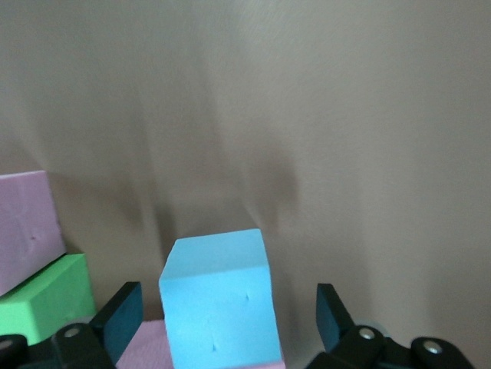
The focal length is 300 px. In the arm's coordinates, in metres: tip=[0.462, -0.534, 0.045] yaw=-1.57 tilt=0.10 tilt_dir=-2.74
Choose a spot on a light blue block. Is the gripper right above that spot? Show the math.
Light blue block: pixel (218, 304)
Spot straight below the gripper: (229, 300)
Gap right in the picture ≈ -0.005 m
Gap up in the picture ≈ 0.006 m
Picture right, in the arm's axes = (cos(yaw), sin(yaw)) = (cos(-1.57), sin(-1.57)) = (0.001, -1.000)
Picture up, in the arm's axes = (-sin(yaw), cos(yaw)) = (1.000, 0.001)
Move = gap right * picture right + gap up * picture up = -0.005 * (0.001, -1.000) + 0.006 * (1.000, 0.001) = (0.006, 0.005) m
Target = tip + move = (0.462, -0.534) + (0.006, 0.005) = (0.468, -0.529) m
Length of the move = sqrt(0.006^2 + 0.005^2) = 0.008 m
Lined up (within 0.02 m)? 0.008 < 0.02, so yes
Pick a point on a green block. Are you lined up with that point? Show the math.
Green block: pixel (46, 296)
Spot straight below the gripper: (229, 300)
Gap right in the picture ≈ -0.104 m
Gap up in the picture ≈ 0.002 m
Picture right, in the arm's axes = (cos(yaw), sin(yaw)) = (cos(-1.57), sin(-1.57)) = (0.001, -1.000)
Picture up, in the arm's axes = (-sin(yaw), cos(yaw)) = (1.000, 0.001)
Move = gap right * picture right + gap up * picture up = -0.104 * (0.001, -1.000) + 0.002 * (1.000, 0.001) = (0.002, 0.104) m
Target = tip + move = (0.462, -0.534) + (0.002, 0.104) = (0.464, -0.430) m
Length of the move = sqrt(0.002^2 + 0.104^2) = 0.104 m
Lined up (within 0.02 m)? 0.104 >= 0.02, so no
